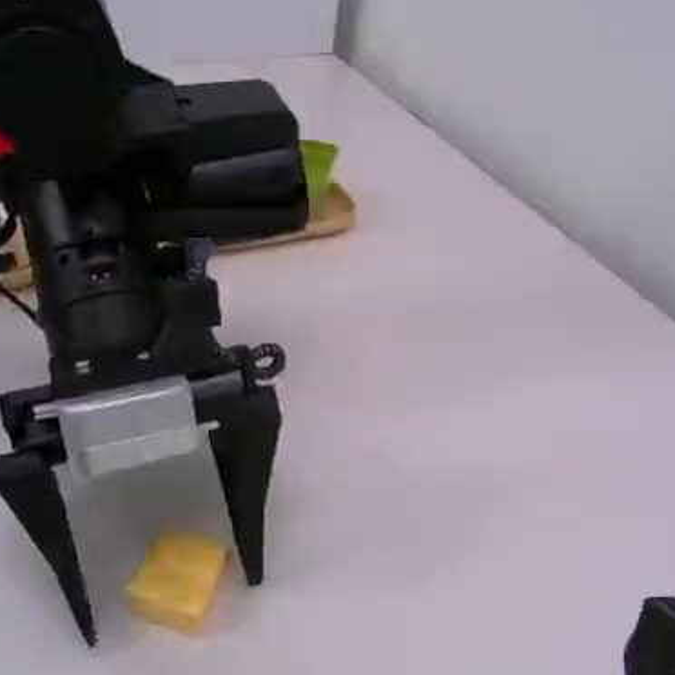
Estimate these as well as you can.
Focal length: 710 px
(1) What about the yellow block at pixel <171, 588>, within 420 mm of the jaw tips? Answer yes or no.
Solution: yes
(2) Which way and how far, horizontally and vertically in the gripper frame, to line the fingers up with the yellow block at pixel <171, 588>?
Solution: 52 mm to the left, 137 mm down
